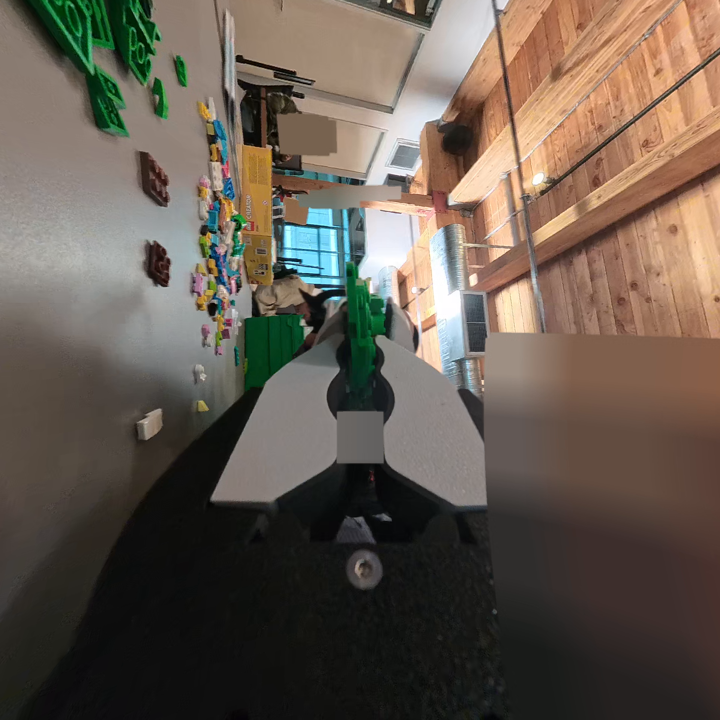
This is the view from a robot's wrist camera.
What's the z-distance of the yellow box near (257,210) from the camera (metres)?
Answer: 0.592 m
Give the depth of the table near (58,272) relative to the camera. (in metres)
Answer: 0.081 m
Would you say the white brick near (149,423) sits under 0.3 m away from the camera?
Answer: Yes
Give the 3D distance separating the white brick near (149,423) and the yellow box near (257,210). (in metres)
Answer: 0.574 m
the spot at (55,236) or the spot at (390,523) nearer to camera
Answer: The spot at (55,236)
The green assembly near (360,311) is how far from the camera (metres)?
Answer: 0.111 m
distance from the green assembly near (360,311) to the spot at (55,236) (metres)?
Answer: 0.088 m
